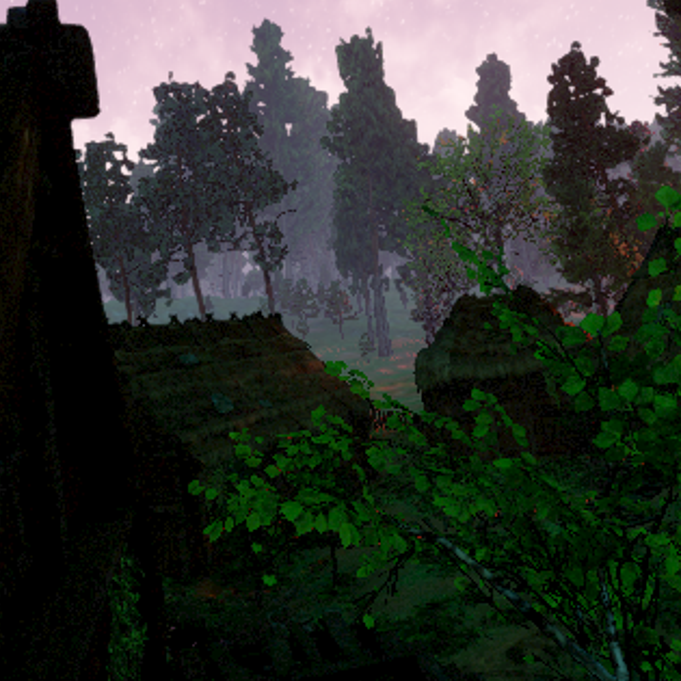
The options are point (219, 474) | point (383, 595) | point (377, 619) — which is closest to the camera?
point (377, 619)

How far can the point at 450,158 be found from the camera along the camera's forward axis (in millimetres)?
70776

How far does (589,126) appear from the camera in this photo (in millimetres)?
60222

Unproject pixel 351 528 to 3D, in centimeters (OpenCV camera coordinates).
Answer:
(5, 105, 401)

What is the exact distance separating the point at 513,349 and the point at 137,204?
75.5m

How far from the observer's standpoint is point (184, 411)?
73.0ft

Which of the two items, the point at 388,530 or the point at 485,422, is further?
the point at 388,530

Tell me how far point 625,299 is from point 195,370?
52.0 ft

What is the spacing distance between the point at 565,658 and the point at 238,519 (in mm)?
8979

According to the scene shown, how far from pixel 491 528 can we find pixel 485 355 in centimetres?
878

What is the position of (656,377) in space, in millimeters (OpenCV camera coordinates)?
(1134, 124, 2601)

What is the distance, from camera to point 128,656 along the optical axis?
21.7 ft

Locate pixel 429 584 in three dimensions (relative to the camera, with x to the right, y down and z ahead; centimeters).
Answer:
(200, 561, 1670)

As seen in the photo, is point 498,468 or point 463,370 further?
point 463,370

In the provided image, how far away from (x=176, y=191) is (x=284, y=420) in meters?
52.6

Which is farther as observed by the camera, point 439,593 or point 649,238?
point 649,238

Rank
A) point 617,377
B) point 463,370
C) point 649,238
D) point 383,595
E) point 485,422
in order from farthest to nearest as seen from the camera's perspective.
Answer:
point 649,238
point 463,370
point 383,595
point 617,377
point 485,422

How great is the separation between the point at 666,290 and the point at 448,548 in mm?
22377

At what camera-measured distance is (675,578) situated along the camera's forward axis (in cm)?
432

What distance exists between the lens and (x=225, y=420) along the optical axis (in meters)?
23.1

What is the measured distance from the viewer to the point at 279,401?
26.7 m

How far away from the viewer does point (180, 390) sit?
22966 millimetres

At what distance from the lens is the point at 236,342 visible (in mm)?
28342
